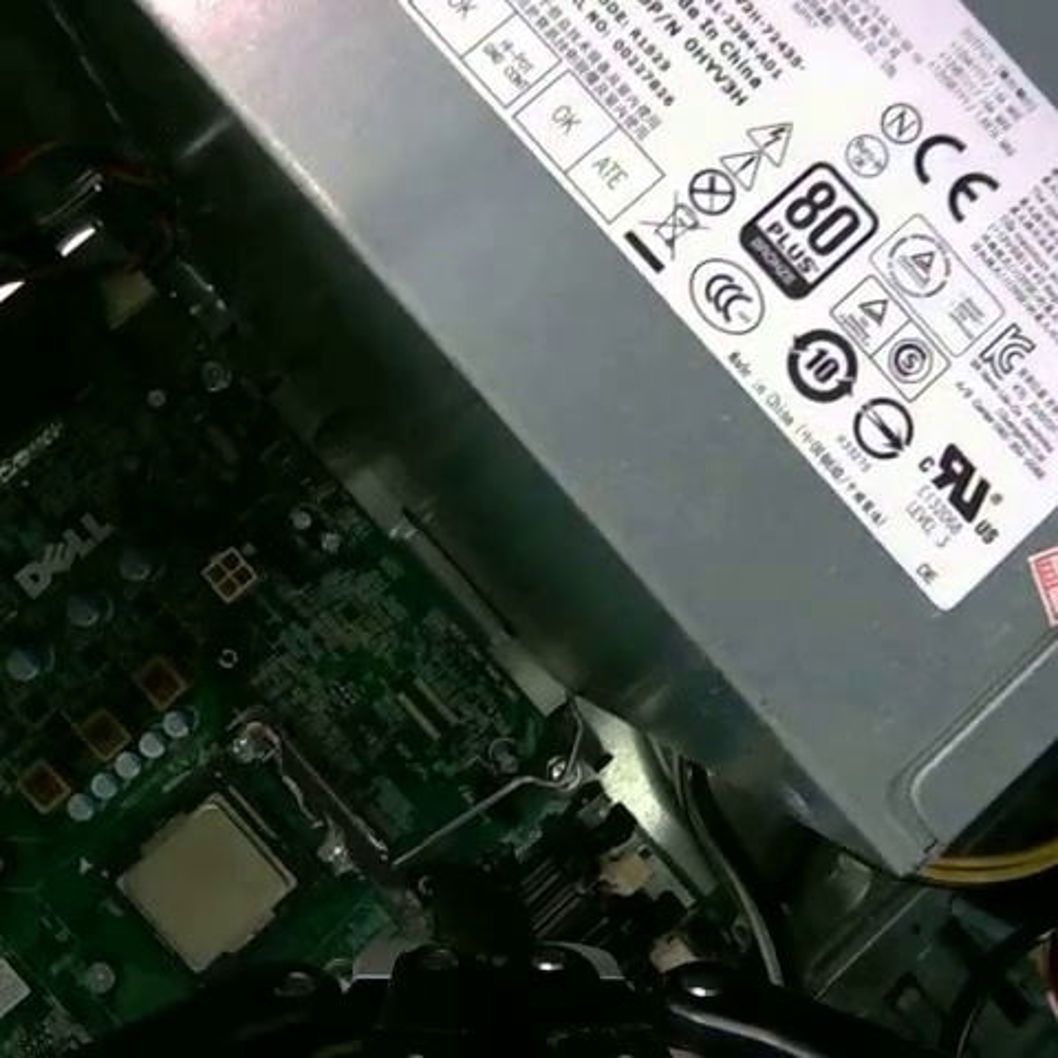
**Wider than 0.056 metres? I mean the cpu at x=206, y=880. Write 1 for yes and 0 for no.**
0

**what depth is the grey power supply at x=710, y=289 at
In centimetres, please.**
I'd estimate 8.2 centimetres.

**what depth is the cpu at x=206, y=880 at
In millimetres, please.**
208 millimetres, roughly.

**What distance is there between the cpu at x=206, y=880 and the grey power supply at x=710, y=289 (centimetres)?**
Approximately 18.3 centimetres.

